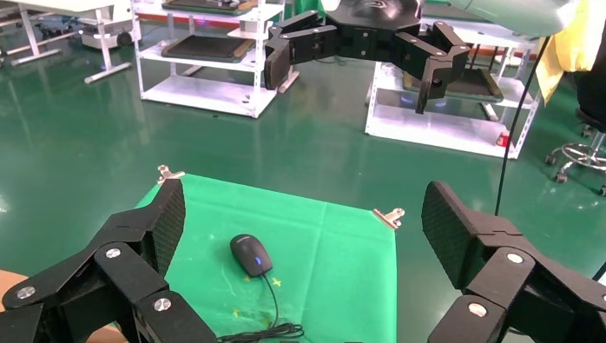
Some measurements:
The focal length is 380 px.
- What's the z-distance of the mouse at (251, 255) from the camera? (in centimetres) Number only.
= 71
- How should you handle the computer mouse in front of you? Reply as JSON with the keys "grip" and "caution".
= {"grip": "Hold it gently by both sides of its body", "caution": "Do not lift or pull it by its cable, and keep the cable from snagging"}
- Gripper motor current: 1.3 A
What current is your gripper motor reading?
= 1.3 A
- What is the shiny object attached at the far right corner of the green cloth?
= It is a metal clip.
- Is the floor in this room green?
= Yes, the floor is green.
